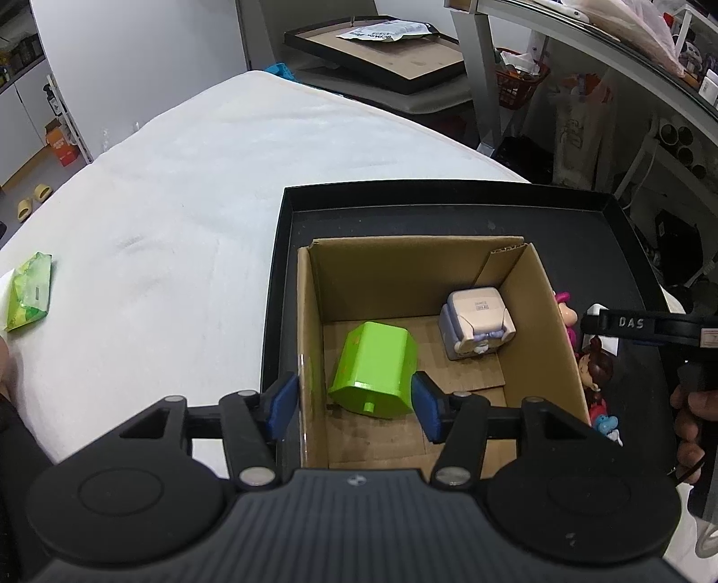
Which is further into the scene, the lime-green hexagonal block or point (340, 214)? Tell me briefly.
Looks like point (340, 214).
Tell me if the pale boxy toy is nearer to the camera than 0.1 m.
No.
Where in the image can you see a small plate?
I don't see any small plate in this image.
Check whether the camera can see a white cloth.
Yes.
